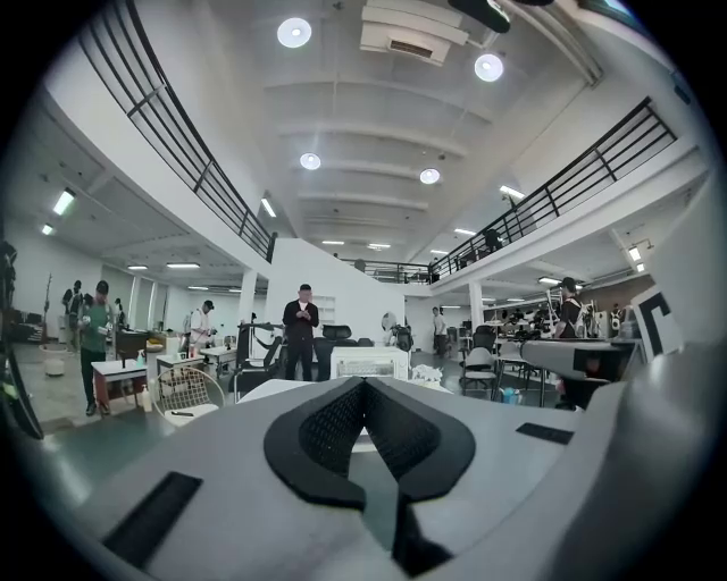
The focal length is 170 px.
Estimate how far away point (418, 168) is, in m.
5.219
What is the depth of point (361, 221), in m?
8.062
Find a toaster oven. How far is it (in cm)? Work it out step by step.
Pixel: (369, 364)
Edge pixels: (330, 361), (408, 364)
Apparent span = sqrt((408 - 330)^2 + (364 - 361)^2) = 78 px
Real span ≈ 43.8 cm
Depth = focal length * real span / apparent span = 170 * 43.8 / 78 = 95.5 cm
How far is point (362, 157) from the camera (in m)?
4.901
